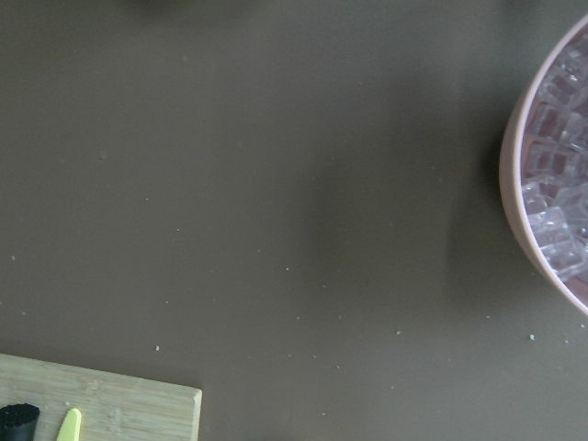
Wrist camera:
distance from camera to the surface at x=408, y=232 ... 32.3 cm
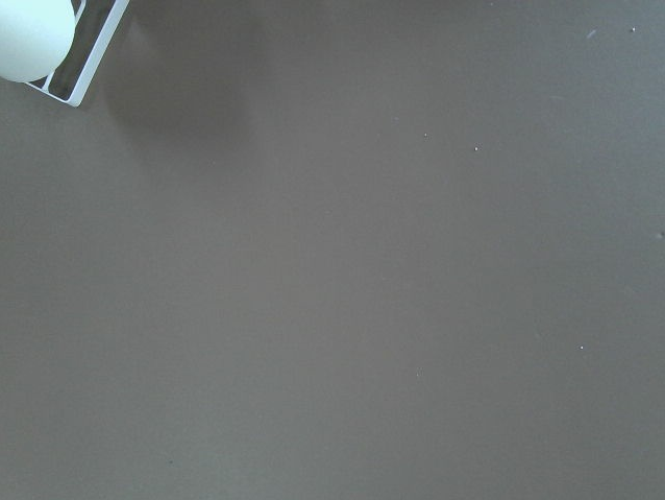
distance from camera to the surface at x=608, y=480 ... 38.5 cm
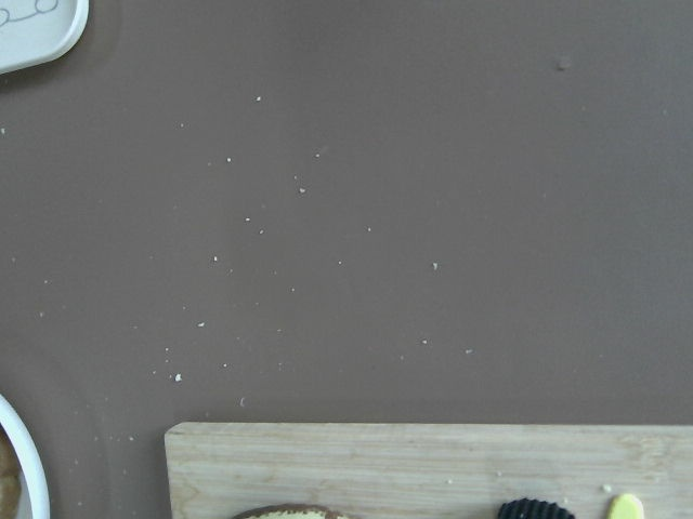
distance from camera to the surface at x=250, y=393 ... 28.9 cm
